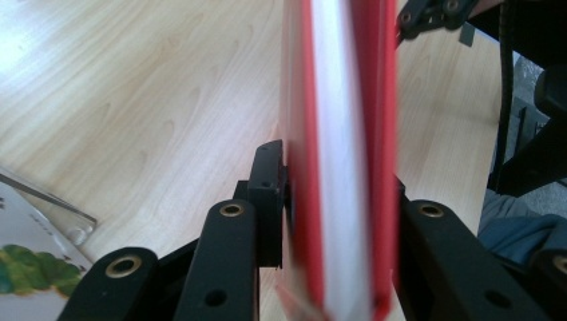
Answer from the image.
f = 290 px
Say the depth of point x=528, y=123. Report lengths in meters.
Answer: 1.245 meters
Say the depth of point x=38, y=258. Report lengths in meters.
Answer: 0.196 meters
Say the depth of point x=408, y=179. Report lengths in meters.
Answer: 0.331 meters
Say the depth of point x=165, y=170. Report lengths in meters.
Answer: 0.284 meters
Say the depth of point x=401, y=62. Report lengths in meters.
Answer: 0.396 meters
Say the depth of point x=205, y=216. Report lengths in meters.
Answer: 0.275 meters
